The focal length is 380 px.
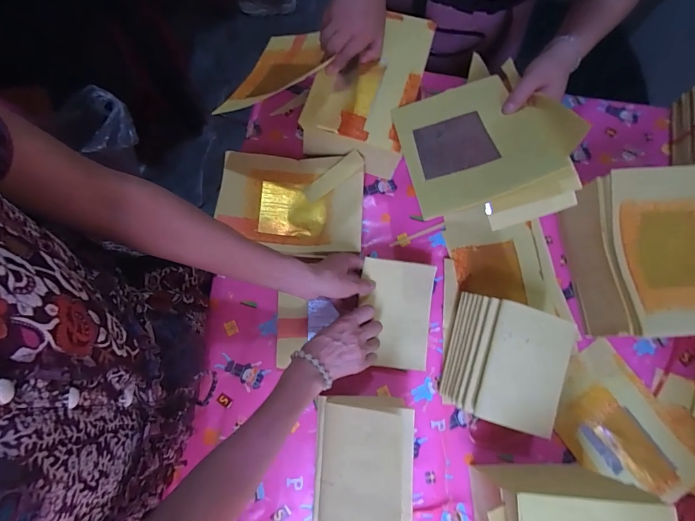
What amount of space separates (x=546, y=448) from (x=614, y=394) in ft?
0.463

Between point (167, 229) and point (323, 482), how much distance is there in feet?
1.197

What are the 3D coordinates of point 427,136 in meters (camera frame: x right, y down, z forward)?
(0.106, -0.166, 0.503)

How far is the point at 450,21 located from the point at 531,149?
14.23 inches

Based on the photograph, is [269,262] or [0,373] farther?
[269,262]

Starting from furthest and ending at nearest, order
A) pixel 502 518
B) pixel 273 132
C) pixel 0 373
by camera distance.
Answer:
pixel 273 132 → pixel 502 518 → pixel 0 373

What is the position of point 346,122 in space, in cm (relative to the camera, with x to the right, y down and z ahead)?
(-0.1, -20.3, 55.4)

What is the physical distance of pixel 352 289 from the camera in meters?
0.516

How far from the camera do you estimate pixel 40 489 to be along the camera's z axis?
20.7cm

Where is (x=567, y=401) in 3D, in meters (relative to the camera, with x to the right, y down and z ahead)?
(0.338, 0.216, 0.580)

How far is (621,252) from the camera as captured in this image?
20.26 inches

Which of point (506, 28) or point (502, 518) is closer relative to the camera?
point (502, 518)

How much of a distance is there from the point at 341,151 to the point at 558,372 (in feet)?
1.460

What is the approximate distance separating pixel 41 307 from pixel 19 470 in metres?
0.085

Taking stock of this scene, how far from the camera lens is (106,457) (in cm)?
26.4

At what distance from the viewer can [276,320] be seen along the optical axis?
594mm

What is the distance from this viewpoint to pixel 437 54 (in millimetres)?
713

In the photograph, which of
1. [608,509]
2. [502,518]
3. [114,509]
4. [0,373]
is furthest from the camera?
[502,518]

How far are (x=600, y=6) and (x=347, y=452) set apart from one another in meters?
0.661

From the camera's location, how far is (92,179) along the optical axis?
32.3cm

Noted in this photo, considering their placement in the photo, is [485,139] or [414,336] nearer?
[485,139]

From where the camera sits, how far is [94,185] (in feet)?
1.076

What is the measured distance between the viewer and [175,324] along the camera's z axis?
0.464 metres
